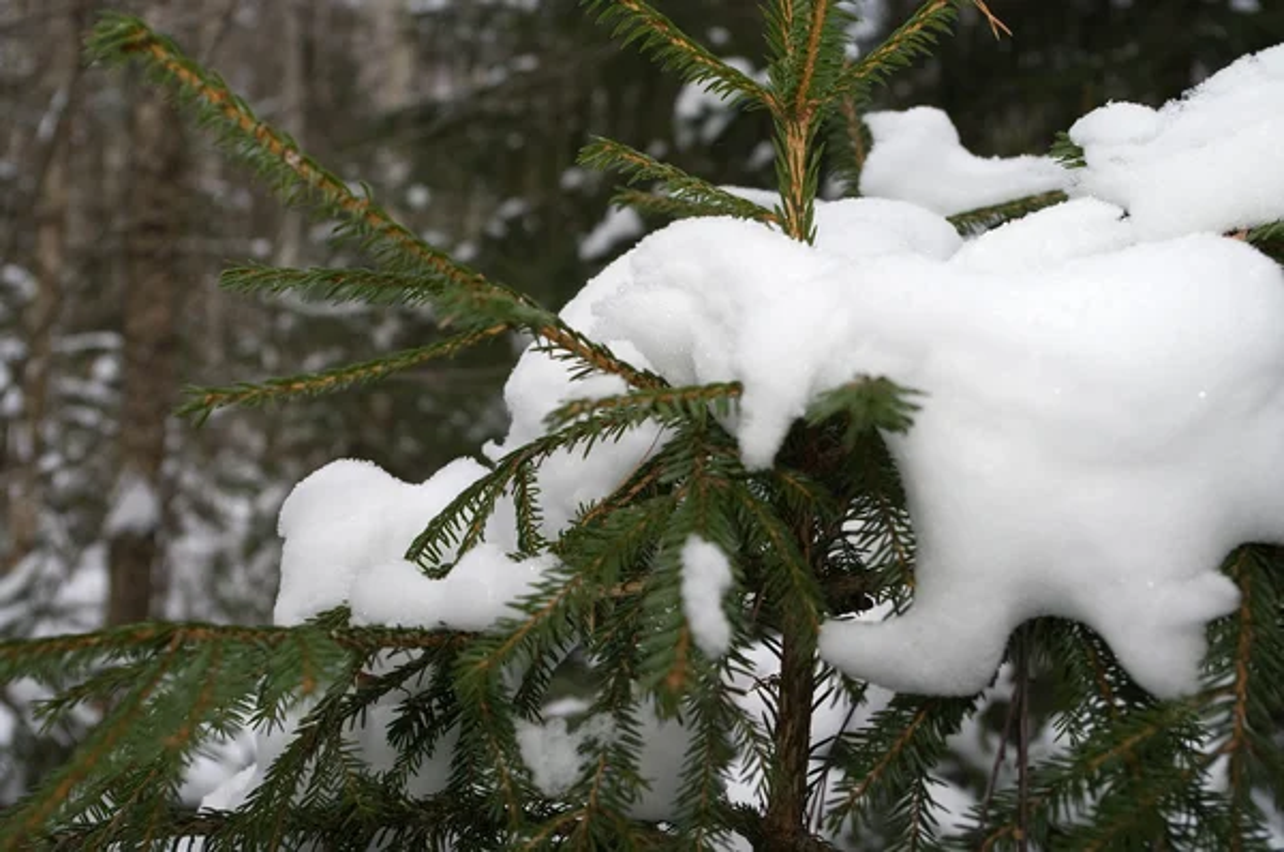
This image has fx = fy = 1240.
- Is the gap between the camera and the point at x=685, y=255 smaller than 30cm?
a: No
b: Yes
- a
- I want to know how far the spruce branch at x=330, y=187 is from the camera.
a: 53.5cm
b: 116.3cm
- a
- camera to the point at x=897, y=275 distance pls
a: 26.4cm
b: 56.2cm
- b
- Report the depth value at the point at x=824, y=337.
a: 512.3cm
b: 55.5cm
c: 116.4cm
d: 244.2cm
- b
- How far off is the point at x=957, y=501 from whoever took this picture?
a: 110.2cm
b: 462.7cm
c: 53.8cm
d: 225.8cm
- c
